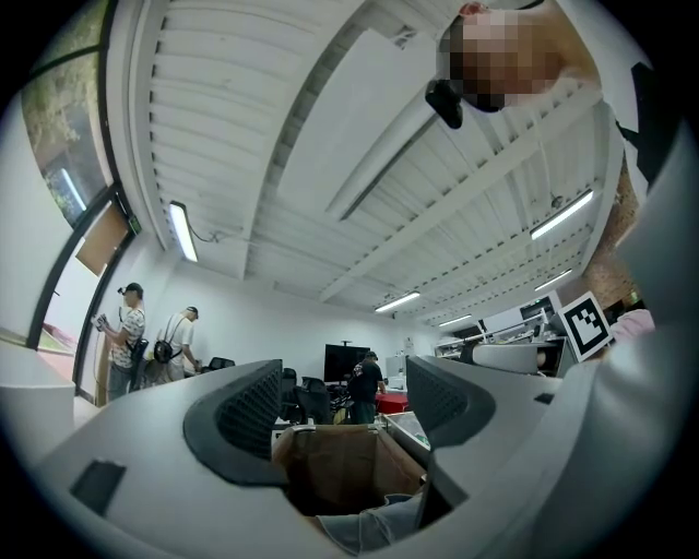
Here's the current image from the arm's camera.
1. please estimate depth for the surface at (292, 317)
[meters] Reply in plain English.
3.30 meters from the camera.
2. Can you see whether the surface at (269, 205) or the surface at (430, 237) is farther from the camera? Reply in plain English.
the surface at (430, 237)
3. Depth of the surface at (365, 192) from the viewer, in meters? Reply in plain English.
1.39 meters, roughly.
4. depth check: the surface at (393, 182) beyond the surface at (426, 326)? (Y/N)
N
